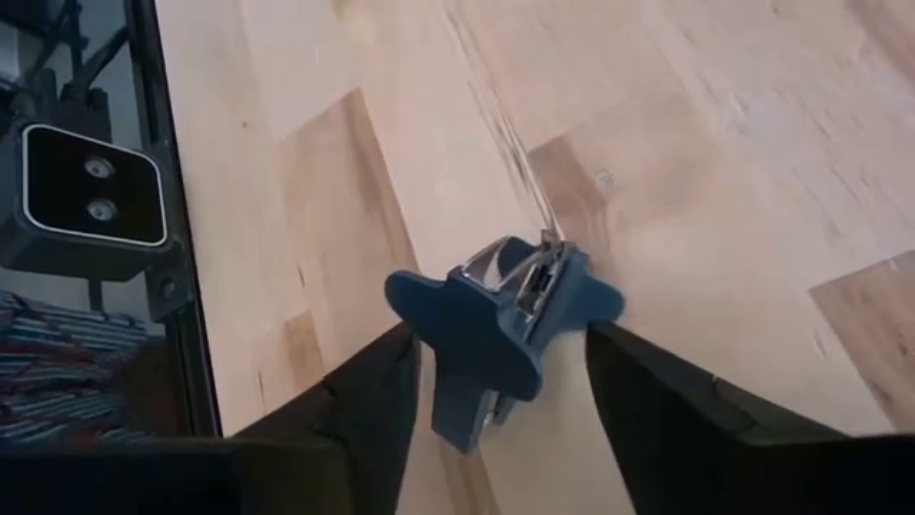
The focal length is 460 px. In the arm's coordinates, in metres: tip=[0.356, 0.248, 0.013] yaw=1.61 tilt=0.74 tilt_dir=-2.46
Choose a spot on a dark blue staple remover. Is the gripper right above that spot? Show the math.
Dark blue staple remover: pixel (488, 315)
Where the gripper would land: (510, 335)
Offset right in the picture ≈ 0.004 m
Offset up in the picture ≈ 0.003 m
Picture right, in the arm's axes = (cos(yaw), sin(yaw)) = (cos(1.61), sin(1.61)) = (-0.039, 0.999)
Picture up, in the arm's axes = (-sin(yaw), cos(yaw)) = (-0.999, -0.039)
Move = offset right × picture right + offset up × picture up = 0.004 × (-0.039, 0.999) + 0.003 × (-0.999, -0.039) = (-0.003, 0.004) m
Goal = tip + move = (0.356, 0.248) + (-0.003, 0.004) = (0.353, 0.252) m
Distance to move = √((-0.003)² + 0.004²) = 0.005 m
Lined up (within 0.02 m)? 0.005 < 0.02, so yes
